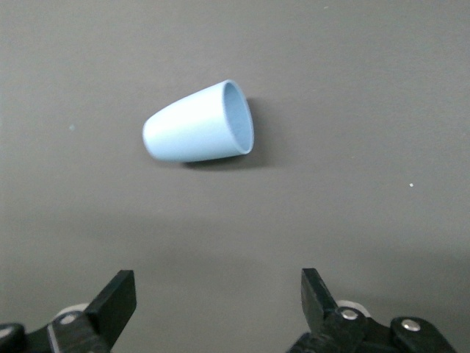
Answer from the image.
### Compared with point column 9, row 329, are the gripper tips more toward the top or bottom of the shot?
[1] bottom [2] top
2

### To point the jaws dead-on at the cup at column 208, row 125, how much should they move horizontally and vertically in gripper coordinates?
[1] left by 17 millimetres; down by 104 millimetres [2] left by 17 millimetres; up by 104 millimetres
2

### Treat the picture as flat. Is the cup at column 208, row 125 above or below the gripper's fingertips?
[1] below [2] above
2

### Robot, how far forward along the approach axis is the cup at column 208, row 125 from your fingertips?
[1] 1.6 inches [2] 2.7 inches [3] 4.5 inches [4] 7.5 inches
3

